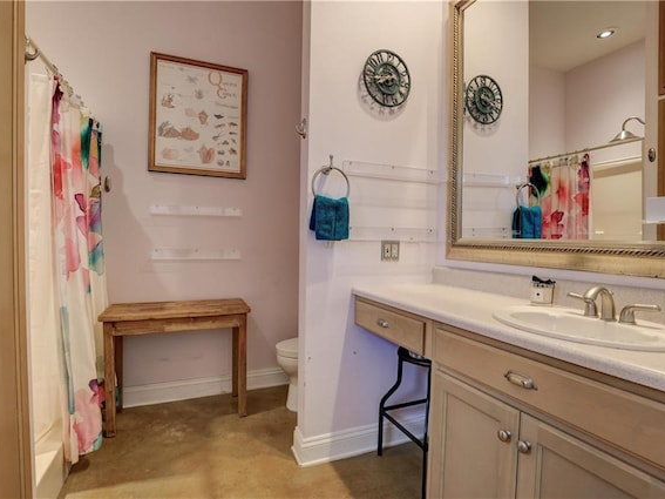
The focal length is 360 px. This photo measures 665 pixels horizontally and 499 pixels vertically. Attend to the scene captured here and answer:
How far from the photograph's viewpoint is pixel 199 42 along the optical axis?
2.46m

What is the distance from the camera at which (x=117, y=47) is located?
2261 millimetres

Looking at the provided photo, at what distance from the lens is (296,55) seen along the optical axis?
9.01 feet

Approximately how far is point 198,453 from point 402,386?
44.3 inches

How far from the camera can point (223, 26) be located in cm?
251

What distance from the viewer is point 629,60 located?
1.32 metres

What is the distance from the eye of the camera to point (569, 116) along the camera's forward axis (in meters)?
1.51

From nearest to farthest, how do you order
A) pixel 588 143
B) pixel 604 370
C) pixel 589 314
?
1. pixel 604 370
2. pixel 589 314
3. pixel 588 143

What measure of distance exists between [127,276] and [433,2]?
243 cm

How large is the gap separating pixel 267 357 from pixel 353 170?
1.60 m

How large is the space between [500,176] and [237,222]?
5.59ft

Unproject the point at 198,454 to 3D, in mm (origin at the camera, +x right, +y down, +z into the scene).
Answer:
(-687, 1052, 1851)

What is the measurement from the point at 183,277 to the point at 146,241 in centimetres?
34

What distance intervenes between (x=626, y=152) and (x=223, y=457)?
218 cm

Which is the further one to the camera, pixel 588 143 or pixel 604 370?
pixel 588 143

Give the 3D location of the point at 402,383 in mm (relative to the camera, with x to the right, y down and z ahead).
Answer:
(384, 735, 2018)

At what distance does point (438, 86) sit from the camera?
2006mm

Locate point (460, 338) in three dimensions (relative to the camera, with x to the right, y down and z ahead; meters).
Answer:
(0.41, 0.29, 1.20)

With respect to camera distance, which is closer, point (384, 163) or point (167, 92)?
point (384, 163)

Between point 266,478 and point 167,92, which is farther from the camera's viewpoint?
point 167,92

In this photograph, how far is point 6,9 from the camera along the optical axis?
102cm

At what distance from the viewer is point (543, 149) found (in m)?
1.59

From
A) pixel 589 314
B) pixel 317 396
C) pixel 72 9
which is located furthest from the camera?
pixel 72 9
